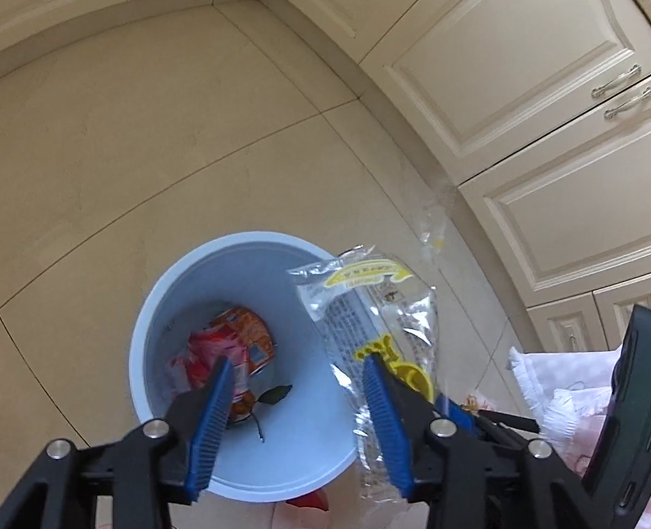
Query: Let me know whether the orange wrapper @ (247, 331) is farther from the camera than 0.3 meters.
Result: Yes
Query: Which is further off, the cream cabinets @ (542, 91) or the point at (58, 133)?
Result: cream cabinets @ (542, 91)
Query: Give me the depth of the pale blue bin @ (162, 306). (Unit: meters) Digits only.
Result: 0.259
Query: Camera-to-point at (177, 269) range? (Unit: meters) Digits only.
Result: 0.256
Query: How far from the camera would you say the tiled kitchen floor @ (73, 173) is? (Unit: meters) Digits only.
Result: 0.445
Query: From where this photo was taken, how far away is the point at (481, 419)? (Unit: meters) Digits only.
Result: 0.160
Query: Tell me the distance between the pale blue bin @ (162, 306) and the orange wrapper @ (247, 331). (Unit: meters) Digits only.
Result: 0.204
